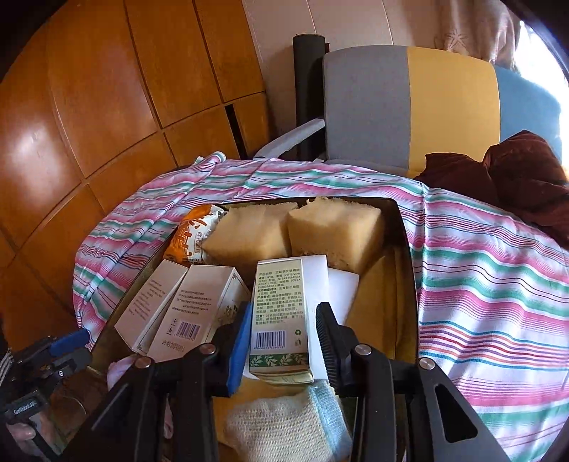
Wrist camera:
Q1. Is it pixel (207, 116) or pixel (449, 205) that's closer to the camera?
A1. Pixel (449, 205).

Q2. What's the distance from my viewpoint to pixel (461, 158)? Round it.
A2. Around 13 inches.

Q3. Find the distance between pixel (403, 168) and the camera. Round it.
A3. Around 29 inches.

Q4. From pixel (403, 168), how far is pixel (449, 205)? Round it.
A4. Around 23 inches.

Q5. camera to pixel (302, 404) longer than camera to pixel (335, 226)? (yes/no)
A5. No.

Q6. Estimate the camera's range to pixel (107, 259). Round it.
A6. Around 13 inches.

